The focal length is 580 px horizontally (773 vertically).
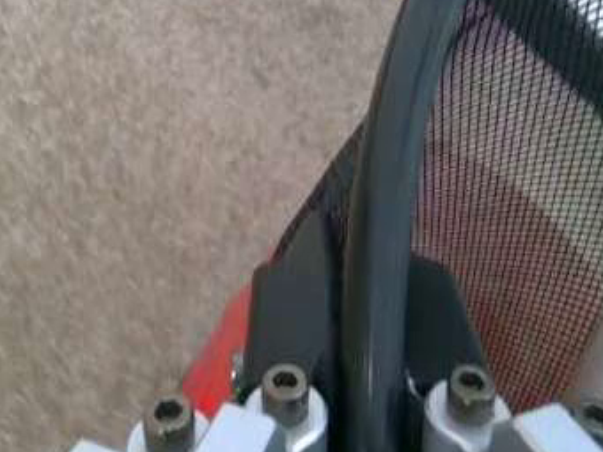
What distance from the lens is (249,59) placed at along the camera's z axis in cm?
39.0

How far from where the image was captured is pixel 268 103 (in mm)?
392

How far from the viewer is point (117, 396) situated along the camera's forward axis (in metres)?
0.32

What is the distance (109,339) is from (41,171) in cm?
7.9

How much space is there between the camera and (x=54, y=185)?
317mm

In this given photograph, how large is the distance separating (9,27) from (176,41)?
0.10m

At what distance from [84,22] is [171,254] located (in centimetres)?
11.4

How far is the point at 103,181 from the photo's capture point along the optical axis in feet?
1.09

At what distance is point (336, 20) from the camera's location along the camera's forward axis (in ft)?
1.42

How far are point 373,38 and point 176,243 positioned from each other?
201mm

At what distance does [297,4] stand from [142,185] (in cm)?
15.4

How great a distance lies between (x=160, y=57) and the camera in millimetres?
359

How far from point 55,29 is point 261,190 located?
141 mm

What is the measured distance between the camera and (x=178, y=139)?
0.36 m

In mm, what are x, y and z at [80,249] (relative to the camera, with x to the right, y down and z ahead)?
(-123, 10, 319)

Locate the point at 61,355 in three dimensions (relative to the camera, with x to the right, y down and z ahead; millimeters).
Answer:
(-129, 52, 307)

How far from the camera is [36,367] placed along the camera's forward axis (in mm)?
300

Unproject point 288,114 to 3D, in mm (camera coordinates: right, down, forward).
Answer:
(-9, -57, 399)
